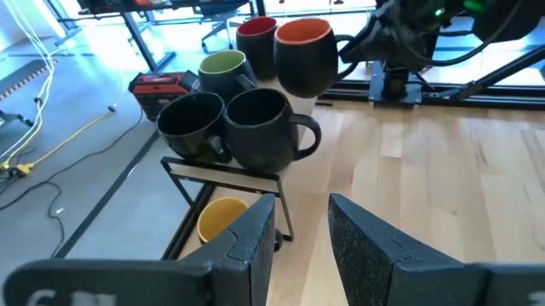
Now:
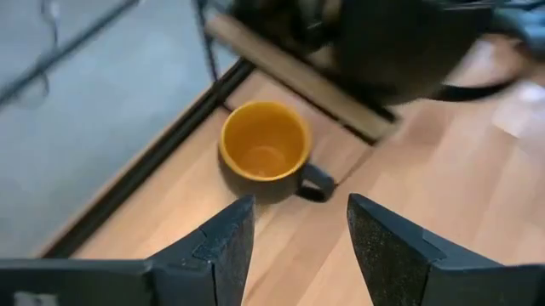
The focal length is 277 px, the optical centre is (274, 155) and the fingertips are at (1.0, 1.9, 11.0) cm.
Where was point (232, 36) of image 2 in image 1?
[187, 172]
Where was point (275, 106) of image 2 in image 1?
[226, 199]
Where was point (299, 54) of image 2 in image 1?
[223, 167]
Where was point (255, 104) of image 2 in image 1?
[214, 203]
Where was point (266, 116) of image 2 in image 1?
[223, 207]
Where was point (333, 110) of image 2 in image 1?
[252, 187]
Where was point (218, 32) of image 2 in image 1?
[179, 173]
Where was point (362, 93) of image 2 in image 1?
[261, 174]
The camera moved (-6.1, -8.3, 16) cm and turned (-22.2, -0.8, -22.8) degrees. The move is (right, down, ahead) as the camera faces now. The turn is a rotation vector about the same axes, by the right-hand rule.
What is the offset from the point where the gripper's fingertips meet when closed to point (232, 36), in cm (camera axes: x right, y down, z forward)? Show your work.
Match in image 1: (187, 172)
Lens distortion: small
Without the rotation = (187, 172) rotated by (22.2, 0.8, 22.8) degrees = (207, 26)
Parallax in x = 207 - 232 = -25 px
Pixels from centre = 207 - 274 = -67 px
Depth = (focal length × move right - pixels from centre × move ahead) / parallax = (277 × (-6.1) - (-67) × 16) / (-25) = (-1689.7 - (-1072)) / (-25) = -617.7 / (-25) = 24.7 cm
Right of the camera ≈ -3.9 cm
Down from the camera ≈ -10.8 cm
Offset = (right, down, depth) - fingertips = (-3.9, -10.8, 24.7) - (1.0, 1.9, 11.0) = (-4.9, -12.7, 13.7) cm
Would closing now pinch that exact spot? no
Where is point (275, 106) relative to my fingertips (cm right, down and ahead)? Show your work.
Match in image 1: (226, 199)
Lens distortion: small
Without the rotation = (226, 199) rotated by (22.2, 0.8, 22.8) degrees = (237, 71)
Parallax in x = 237 - 275 = -38 px
Pixels from centre = 237 - 274 = -37 px
Depth = (focal length × move right - pixels from centre × move ahead) / parallax = (277 × (-6.1) - (-37) × 16) / (-38) = (-1689.7 - (-592)) / (-38) = -1097.7 / (-38) = 28.9 cm
Right of the camera = (x - centre x) × depth / focal length = (275 - 274) × 28.9 / 277 = 0.1 cm
Down from the camera = (y - centre y) × depth / focal length = (106 - 155) × 28.9 / 277 = -5.1 cm
Offset = (right, down, depth) - fingertips = (0.1, -5.1, 28.9) - (1.0, 1.9, 11.0) = (-0.9, -7.0, 17.9) cm
Would closing now pinch that exact spot? no
